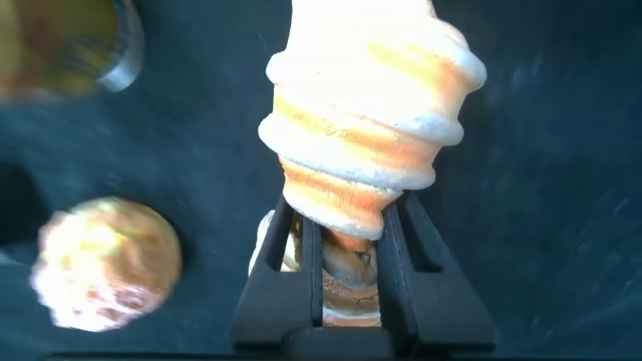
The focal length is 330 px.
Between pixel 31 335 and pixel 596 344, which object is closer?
pixel 596 344

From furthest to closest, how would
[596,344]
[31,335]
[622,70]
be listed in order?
[31,335] → [596,344] → [622,70]

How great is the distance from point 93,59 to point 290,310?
0.507 feet

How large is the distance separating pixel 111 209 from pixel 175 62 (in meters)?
0.09

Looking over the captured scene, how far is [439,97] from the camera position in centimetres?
8.1

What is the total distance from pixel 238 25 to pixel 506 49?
13.1 cm

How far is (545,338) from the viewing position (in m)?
0.21

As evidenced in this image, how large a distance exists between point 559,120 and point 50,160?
297 mm

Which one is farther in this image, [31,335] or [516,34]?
[31,335]

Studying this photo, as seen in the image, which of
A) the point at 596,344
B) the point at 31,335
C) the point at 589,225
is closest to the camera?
the point at 589,225

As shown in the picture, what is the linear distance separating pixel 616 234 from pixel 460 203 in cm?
8.6

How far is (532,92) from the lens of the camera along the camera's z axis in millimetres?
157

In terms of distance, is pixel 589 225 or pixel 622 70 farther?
pixel 589 225

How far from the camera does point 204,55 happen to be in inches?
6.80

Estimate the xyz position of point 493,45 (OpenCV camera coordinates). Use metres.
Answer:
(0.082, -0.065, 0.153)

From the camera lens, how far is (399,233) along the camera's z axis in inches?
3.40

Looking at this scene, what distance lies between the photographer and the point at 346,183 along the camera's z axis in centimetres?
8.3

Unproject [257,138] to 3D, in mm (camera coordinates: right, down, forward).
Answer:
(-35, -26, 185)

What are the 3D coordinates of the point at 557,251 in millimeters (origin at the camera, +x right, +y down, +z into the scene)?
(137, 39, 185)

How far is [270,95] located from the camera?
6.92 inches

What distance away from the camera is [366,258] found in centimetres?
9.8

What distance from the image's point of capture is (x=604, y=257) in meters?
0.18

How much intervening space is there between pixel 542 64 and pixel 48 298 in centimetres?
28.8
